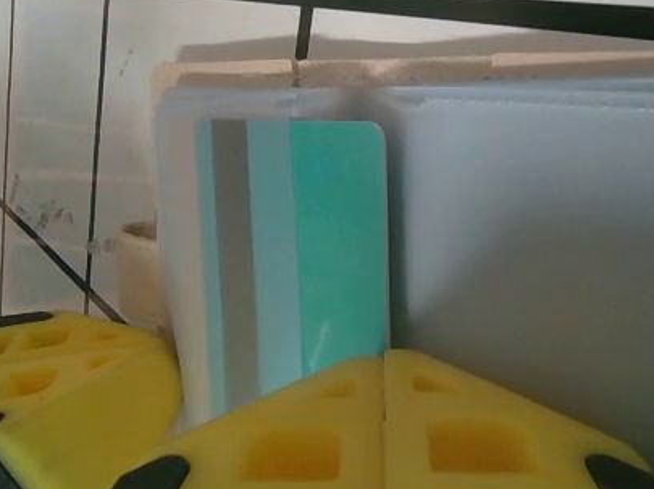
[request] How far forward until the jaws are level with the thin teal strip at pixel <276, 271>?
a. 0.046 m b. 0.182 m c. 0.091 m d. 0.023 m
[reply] d
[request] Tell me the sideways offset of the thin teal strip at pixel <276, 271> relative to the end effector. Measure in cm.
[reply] Left 1.9 cm
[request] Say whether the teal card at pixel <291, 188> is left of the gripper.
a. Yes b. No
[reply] a
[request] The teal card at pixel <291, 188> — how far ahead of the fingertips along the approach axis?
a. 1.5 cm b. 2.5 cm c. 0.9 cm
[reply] b
